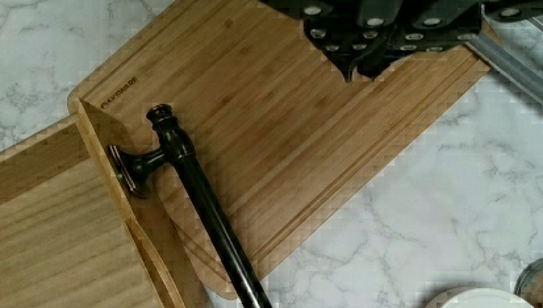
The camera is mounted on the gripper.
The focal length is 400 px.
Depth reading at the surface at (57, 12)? 48.1 cm
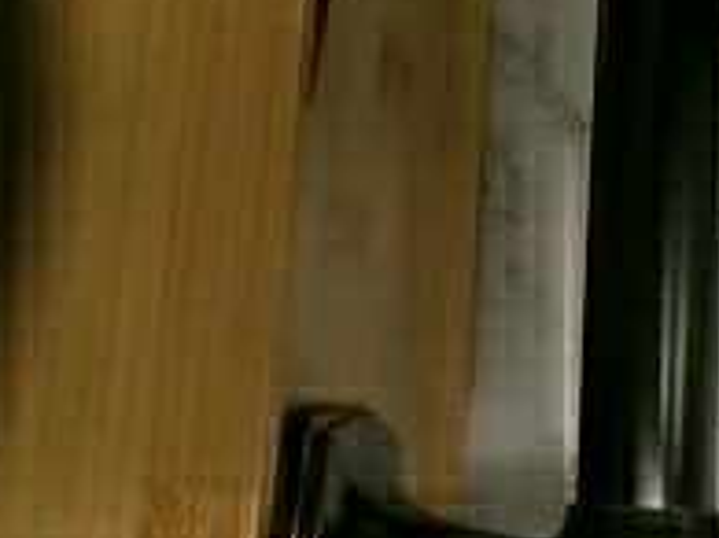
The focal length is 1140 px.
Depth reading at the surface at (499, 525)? 25.1 cm
